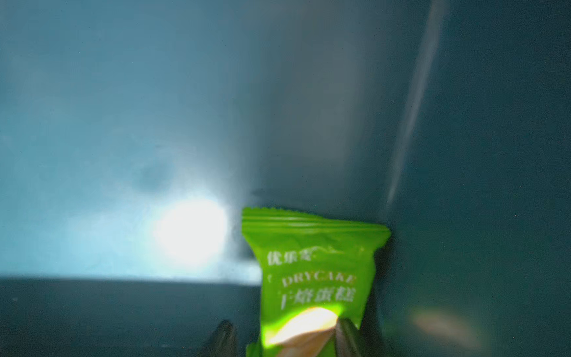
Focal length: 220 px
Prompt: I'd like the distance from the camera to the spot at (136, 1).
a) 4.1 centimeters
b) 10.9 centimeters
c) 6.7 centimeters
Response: c) 6.7 centimeters

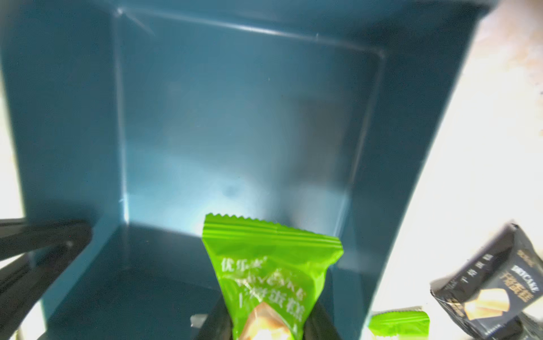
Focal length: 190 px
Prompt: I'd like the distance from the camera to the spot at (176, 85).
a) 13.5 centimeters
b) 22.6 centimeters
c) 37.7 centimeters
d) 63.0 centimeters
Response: a) 13.5 centimeters

